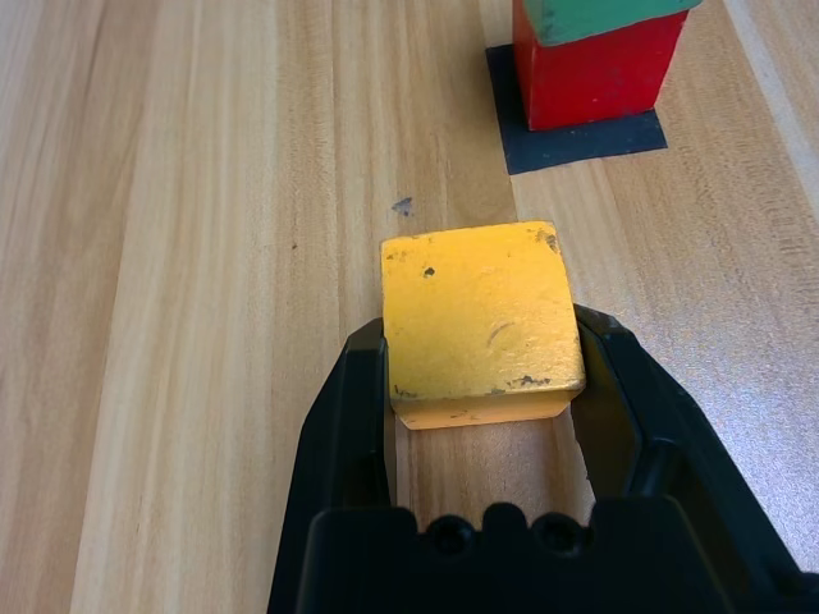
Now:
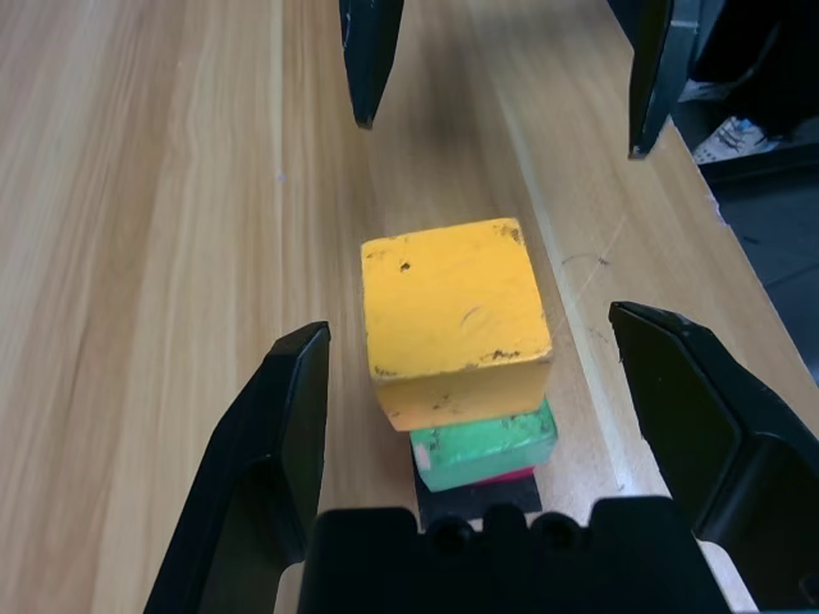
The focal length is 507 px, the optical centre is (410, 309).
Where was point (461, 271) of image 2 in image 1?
moved
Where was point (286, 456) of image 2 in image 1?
on the gripper
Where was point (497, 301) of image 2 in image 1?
moved
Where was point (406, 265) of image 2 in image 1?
moved
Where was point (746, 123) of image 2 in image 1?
out of view
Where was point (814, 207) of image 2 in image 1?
out of view
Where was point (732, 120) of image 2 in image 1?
out of view
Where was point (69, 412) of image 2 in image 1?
[88, 91]
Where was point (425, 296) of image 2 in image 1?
moved
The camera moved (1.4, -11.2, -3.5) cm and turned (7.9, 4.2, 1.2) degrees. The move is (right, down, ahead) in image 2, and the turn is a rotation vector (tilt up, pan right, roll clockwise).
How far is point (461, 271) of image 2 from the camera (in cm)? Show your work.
Match in image 1: it moved, so can't triangulate
Depth ≈ 11.8 cm
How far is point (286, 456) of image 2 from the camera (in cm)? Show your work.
Match in image 1: it moves with the camera, so can't triangulate
Depth ≈ 8.2 cm
